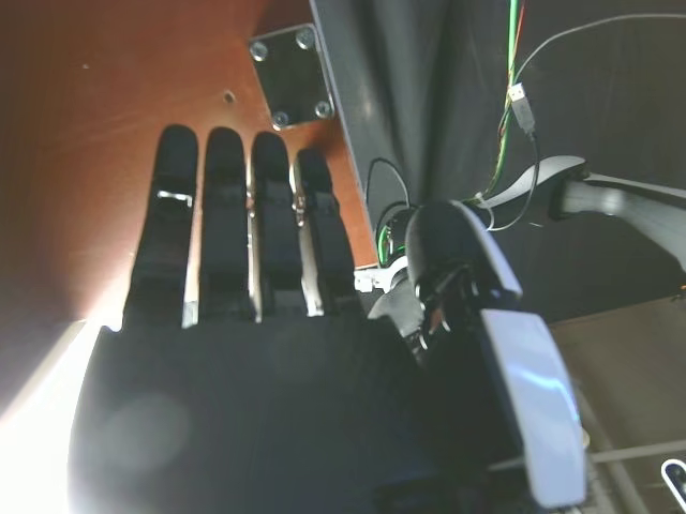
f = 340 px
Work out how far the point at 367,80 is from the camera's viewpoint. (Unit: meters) 0.685 meters, roughly.
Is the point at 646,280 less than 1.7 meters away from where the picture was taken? yes
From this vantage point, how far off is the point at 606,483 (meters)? It's about 1.439 meters away.
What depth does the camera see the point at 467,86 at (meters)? Around 0.680 meters.
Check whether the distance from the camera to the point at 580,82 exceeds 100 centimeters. no
